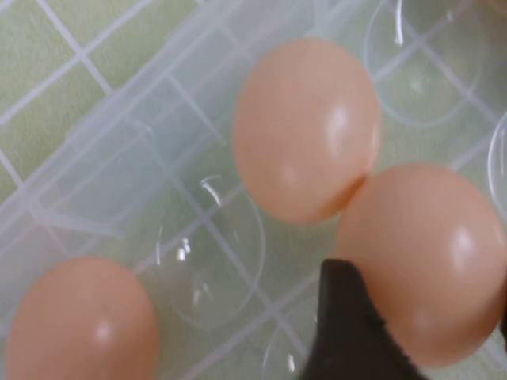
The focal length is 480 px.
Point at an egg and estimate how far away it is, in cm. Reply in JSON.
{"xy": [427, 254], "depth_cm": 11.2}
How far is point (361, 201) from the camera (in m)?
0.13
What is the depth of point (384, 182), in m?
0.12
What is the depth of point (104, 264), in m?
0.16
